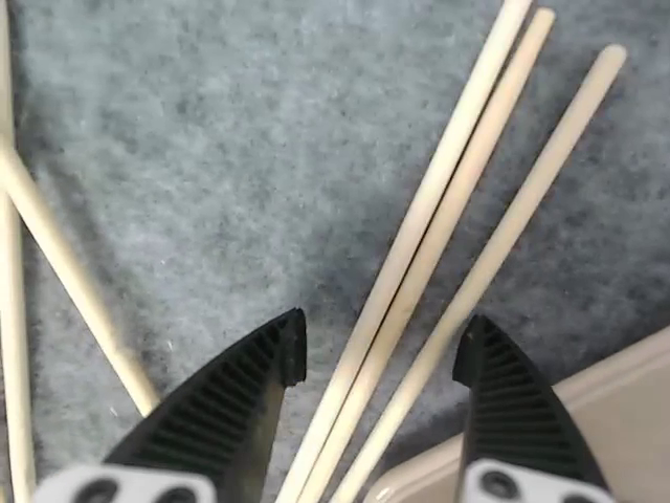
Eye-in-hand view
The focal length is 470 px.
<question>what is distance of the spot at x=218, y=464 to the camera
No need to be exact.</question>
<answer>0.08 metres</answer>
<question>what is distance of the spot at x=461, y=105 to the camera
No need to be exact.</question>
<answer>0.12 metres</answer>
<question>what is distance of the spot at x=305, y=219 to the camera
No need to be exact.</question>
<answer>0.13 metres</answer>
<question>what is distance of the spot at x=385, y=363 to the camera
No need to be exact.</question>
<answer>0.13 metres</answer>
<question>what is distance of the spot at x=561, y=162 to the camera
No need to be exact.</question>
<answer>0.12 metres</answer>
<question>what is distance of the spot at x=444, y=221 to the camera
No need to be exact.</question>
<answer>0.13 metres</answer>
